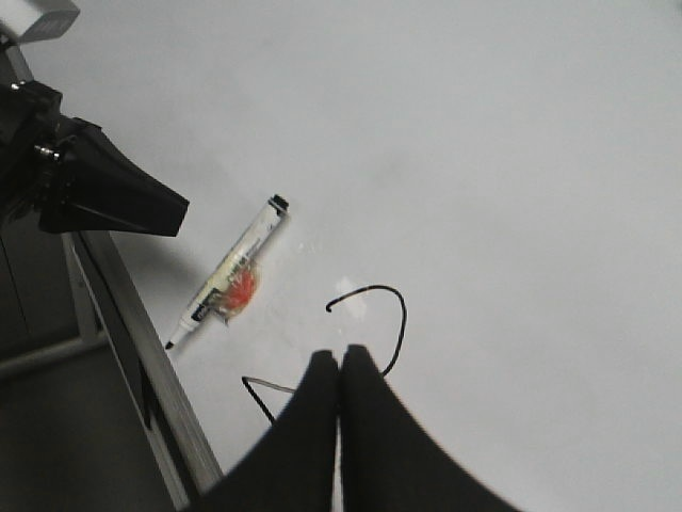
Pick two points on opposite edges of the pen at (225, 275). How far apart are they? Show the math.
Physical span ≈ 13.7 cm
Opposite edges: (169, 349), (285, 199)
Apparent span = √((285 - 169)² + (349 - 199)²) = 190 px
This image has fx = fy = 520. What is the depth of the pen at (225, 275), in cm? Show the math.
Depth = focal length · physical span / apparent span = 520 · 13.7 / 190 = 37.5 cm
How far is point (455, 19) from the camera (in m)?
0.386
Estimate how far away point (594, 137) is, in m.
0.316
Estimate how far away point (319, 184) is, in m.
0.393
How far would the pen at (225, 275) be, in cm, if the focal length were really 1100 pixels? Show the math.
Depth = focal length · physical span / apparent span = 1100 · 13.7 / 190 = 79.3 cm
